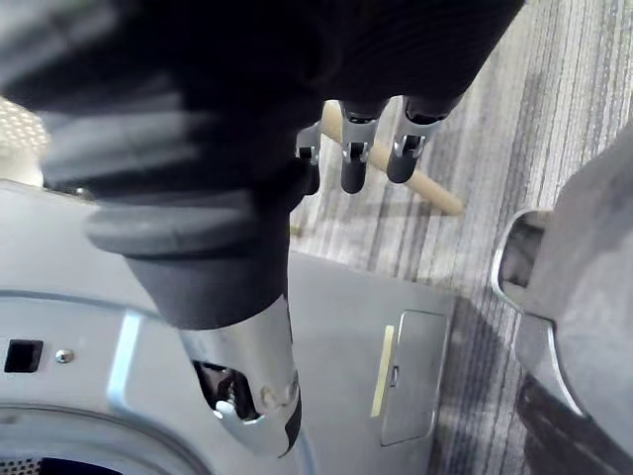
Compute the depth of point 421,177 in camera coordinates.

381 millimeters

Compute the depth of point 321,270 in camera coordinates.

262 millimeters

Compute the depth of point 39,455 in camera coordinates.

158 millimeters

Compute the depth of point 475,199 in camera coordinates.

423 millimeters

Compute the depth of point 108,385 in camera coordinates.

179 millimeters

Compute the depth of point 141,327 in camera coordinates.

183 millimeters

